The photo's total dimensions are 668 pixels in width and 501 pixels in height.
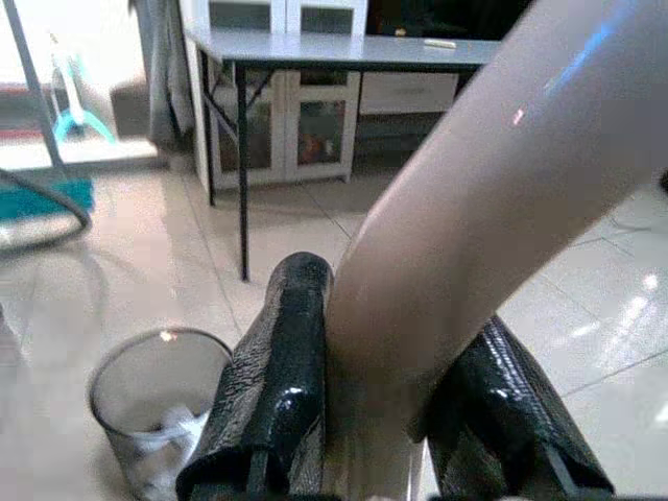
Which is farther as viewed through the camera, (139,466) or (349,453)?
(139,466)

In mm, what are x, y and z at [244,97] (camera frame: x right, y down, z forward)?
(-211, -355, 1026)

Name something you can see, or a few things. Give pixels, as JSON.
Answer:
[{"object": "cabinet", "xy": [304, 125]}]

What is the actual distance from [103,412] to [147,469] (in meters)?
0.117

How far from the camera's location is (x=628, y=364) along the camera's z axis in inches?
42.00

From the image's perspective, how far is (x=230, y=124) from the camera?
1.208 meters

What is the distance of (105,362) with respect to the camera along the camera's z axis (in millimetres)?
717

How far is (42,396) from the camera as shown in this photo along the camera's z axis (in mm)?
912

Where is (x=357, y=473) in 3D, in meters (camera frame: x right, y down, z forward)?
(0.005, 0.042, 0.077)

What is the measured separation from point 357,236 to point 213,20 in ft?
5.196

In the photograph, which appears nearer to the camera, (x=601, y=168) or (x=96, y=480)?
(x=601, y=168)

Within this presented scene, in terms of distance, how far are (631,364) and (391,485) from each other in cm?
126.2

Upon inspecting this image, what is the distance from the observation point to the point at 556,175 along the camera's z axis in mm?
62

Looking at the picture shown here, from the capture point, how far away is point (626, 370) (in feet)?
3.454

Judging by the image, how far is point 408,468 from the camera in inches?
3.15

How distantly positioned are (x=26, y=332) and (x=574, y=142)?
4.267 feet

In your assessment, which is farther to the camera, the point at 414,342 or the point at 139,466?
the point at 139,466

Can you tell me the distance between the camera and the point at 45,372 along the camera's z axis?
0.958 meters
